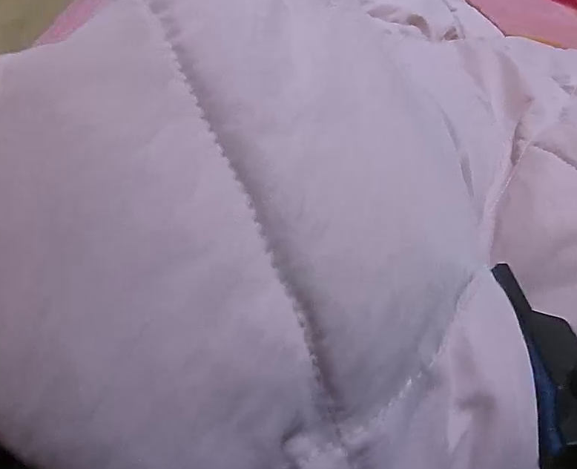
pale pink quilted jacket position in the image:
[265, 156]
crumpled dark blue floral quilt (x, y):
not visible
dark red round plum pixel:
dark red round plum not visible
